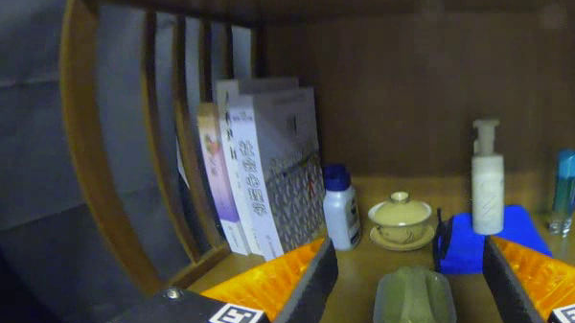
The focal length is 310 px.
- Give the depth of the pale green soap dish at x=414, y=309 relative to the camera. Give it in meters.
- Around 0.224 meters.
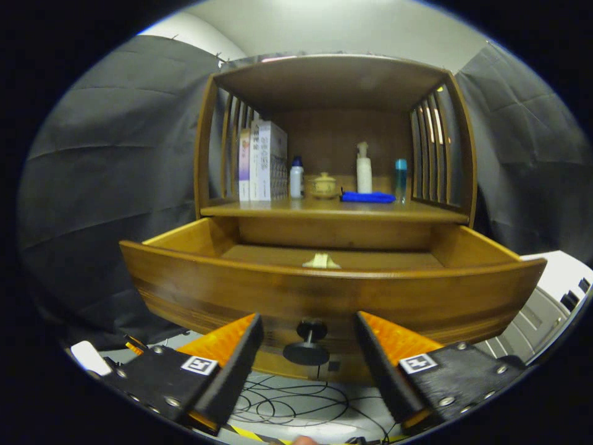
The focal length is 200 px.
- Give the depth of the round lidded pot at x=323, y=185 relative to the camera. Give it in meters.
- Around 0.544 meters.
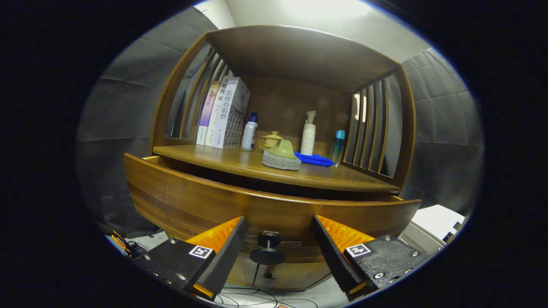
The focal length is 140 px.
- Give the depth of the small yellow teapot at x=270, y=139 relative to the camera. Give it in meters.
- Around 0.422 meters.
